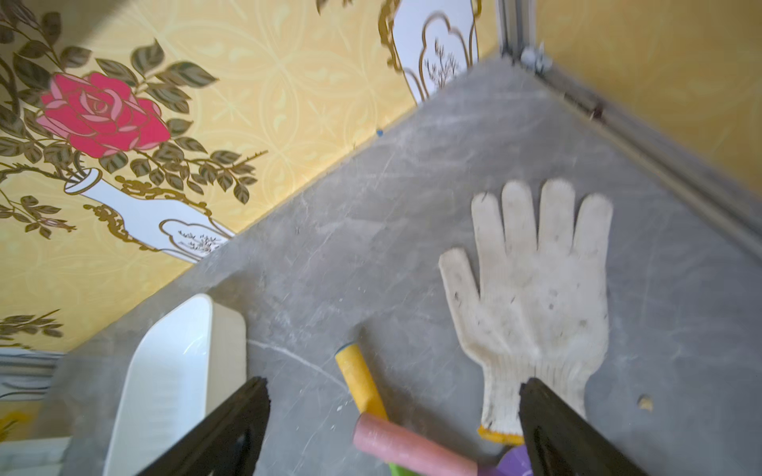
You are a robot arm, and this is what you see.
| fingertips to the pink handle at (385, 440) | 160 millimeters |
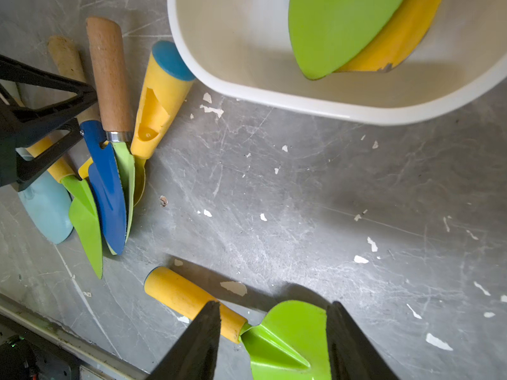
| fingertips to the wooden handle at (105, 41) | 217 millimeters |
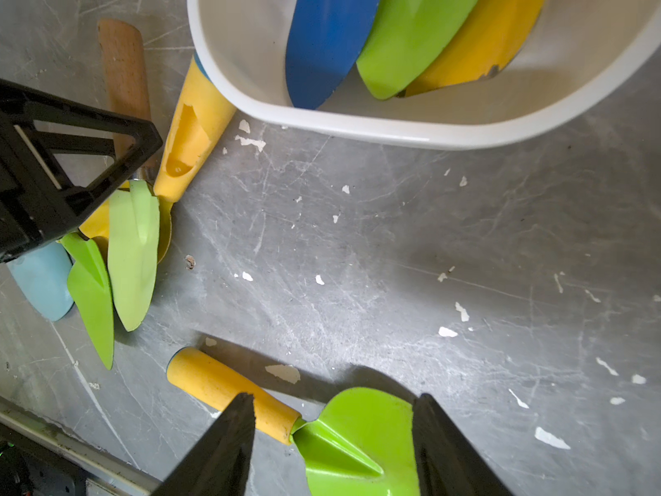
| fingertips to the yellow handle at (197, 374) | 129 millimeters |
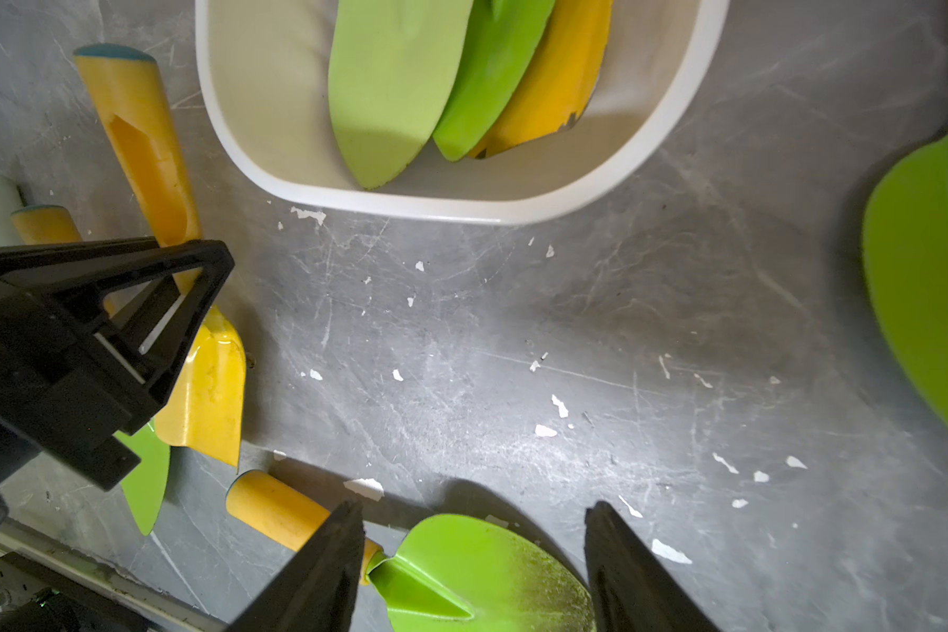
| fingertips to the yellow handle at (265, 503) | 152 millimeters |
